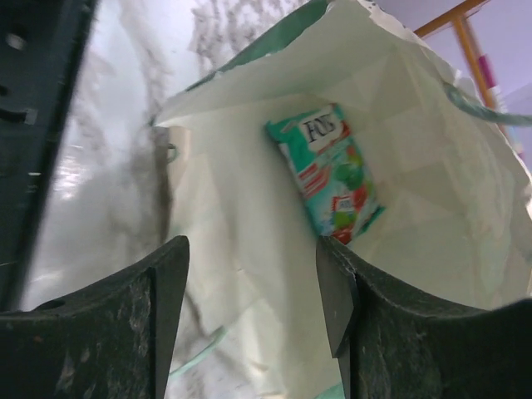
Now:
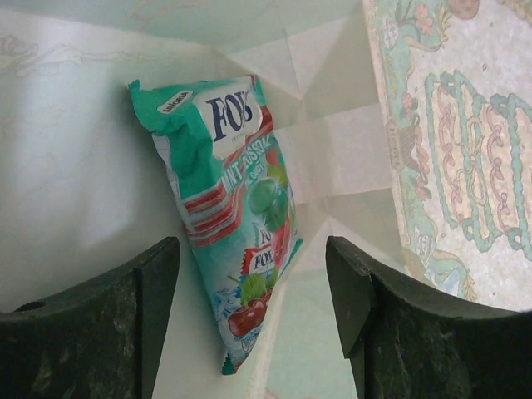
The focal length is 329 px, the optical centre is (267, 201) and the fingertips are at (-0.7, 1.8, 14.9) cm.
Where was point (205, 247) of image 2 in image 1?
[310, 197]
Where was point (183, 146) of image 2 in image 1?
[293, 147]
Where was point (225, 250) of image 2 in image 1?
[321, 197]
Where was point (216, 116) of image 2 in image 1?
[309, 130]
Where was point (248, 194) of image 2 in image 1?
[334, 170]
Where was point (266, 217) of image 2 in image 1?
[346, 182]
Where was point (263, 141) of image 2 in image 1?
[344, 142]
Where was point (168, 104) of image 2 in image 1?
[284, 128]
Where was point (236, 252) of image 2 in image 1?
[327, 198]
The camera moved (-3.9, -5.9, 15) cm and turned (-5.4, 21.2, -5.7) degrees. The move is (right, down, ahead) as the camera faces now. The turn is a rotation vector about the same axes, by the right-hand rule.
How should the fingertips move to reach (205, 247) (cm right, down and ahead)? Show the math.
In image 1: (310, 197)
Lens distortion: small
Corrected for the turn = (310, 197) rotated by (5.4, -21.2, 5.7) degrees = (188, 163)
Shift in y = 163 - 247 = -84 px
Pixels from centre = 163 - 201 = -38 px
Depth = (focal length × move down - pixels from centre × move ahead) / shift = (329 × (-5.9) - (-38) × 15) / (-84) = (-1941.1 - (-570)) / (-84) = -1371.1 / (-84) = 16.3 cm
Right of the camera = (x - centre x) × depth / focal length = (205 - 267) × 16.3 / 329 = -3.1 cm
Down from the camera = (y - centre y) × depth / focal length = (247 - 201) × 16.3 / 329 = 2.3 cm
From the fingertips = (right, down, depth) - fingertips = (-3.1, 2.3, 16.3) - (-0.7, 1.8, 14.9) = (-2.4, 0.5, 1.4) cm
Between the fingers? maybe
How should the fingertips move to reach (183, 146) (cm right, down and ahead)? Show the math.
In image 1: (293, 147)
Lens distortion: small
Corrected for the turn = (293, 147) rotated by (5.4, -21.2, 5.7) degrees = (175, 108)
Shift in y = 108 - 146 = -38 px
Pixels from centre = 108 - 201 = -93 px
Depth = (focal length × move down - pixels from centre × move ahead) / shift = (329 × (-5.9) - (-93) × 15) / (-38) = (-1941.1 - (-1395)) / (-38) = -546.1 / (-38) = 14.4 cm
Right of the camera = (x - centre x) × depth / focal length = (183 - 267) × 14.4 / 329 = -3.7 cm
Down from the camera = (y - centre y) × depth / focal length = (146 - 201) × 14.4 / 329 = -2.4 cm
From the fingertips = (right, down, depth) - fingertips = (-3.7, -2.4, 14.4) - (-0.7, 1.8, 14.9) = (-3.0, -4.2, -0.5) cm
Between the fingers? no
